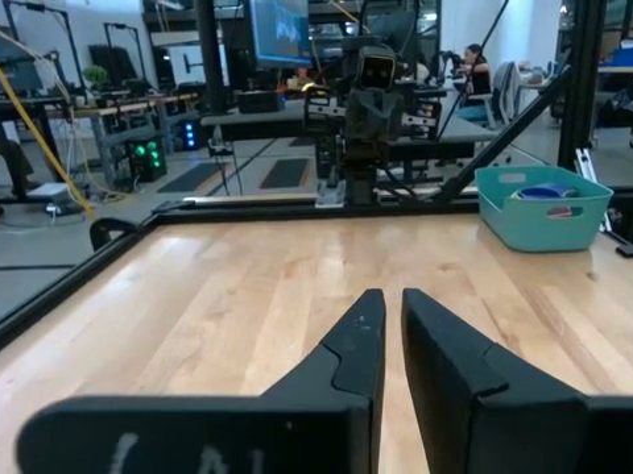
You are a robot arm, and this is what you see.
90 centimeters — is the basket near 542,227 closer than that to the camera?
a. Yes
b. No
a
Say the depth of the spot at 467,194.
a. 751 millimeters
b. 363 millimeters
a
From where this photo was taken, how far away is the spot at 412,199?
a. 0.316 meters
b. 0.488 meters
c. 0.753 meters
c
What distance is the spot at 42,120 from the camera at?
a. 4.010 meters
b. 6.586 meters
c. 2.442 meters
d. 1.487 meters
a
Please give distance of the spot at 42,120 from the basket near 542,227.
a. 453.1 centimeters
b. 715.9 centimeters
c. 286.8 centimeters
a
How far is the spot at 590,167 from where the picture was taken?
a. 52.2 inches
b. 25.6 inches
b
